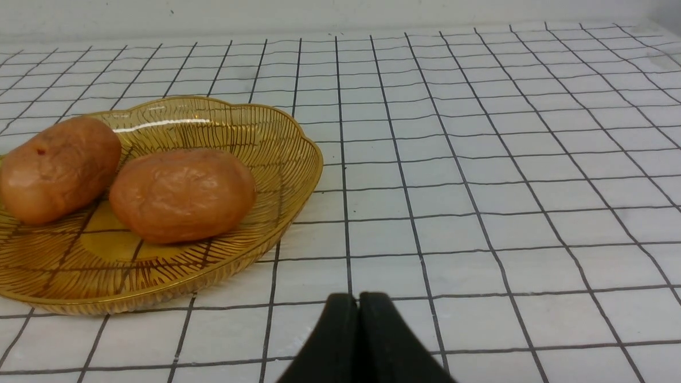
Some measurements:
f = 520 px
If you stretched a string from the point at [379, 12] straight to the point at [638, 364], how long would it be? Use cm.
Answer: It comes to 58.5cm.
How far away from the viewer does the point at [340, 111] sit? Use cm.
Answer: Looks like 53.4cm.
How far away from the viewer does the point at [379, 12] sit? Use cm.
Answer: Depth: 73.7cm.
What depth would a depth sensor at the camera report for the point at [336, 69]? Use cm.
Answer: The depth is 63.2cm.
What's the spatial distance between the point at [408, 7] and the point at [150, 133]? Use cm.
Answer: ~43.1cm
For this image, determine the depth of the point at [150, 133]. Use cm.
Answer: The camera is 45.9cm from the point at [150, 133].
